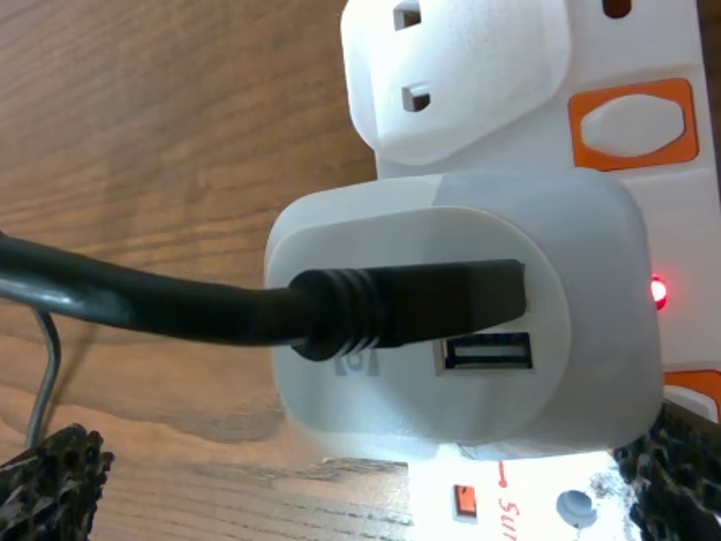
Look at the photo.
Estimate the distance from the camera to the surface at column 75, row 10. About 21.0 centimetres from the camera.
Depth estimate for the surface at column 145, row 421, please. 20.1 centimetres or so.
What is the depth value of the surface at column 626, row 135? Around 9.8 centimetres.
